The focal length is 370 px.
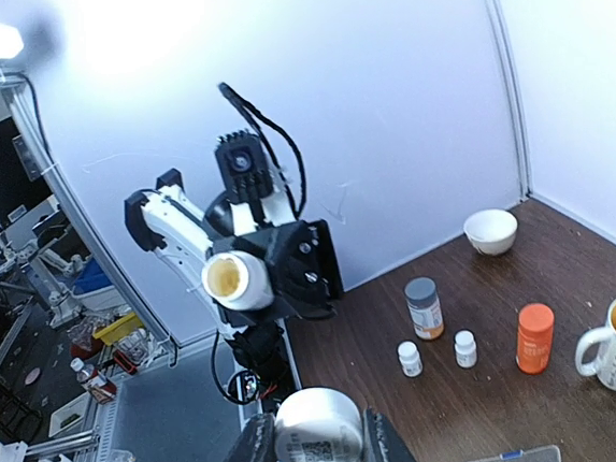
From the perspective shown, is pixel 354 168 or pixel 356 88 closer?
pixel 356 88

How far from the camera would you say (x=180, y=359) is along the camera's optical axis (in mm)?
809

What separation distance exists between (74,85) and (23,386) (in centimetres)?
318.9

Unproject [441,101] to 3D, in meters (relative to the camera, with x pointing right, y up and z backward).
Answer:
(0.298, 0.291, -0.746)

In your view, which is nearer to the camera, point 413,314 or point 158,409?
point 413,314

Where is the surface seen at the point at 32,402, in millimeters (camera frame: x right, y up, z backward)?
(-2201, -1356, -2107)

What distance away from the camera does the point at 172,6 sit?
21.76 inches

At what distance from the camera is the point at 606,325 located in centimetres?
36.0

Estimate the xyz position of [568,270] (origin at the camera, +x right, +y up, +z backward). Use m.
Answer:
(0.511, -0.076, -0.588)

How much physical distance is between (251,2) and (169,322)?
0.722 meters

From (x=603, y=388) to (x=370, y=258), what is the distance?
58.4cm

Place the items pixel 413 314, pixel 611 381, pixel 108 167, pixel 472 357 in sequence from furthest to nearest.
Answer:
pixel 108 167 → pixel 413 314 → pixel 472 357 → pixel 611 381

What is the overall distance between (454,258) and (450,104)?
0.348 m

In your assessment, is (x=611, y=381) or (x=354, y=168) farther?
(x=354, y=168)

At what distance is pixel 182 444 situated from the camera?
58.7 cm

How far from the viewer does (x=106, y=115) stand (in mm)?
610

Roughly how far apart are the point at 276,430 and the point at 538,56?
86.0cm

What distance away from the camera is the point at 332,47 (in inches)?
25.70

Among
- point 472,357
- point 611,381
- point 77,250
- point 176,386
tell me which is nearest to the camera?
point 611,381

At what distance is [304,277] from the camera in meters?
0.246

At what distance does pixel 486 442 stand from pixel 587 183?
59.8 cm

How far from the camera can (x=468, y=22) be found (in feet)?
2.226

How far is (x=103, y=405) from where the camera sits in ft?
2.442
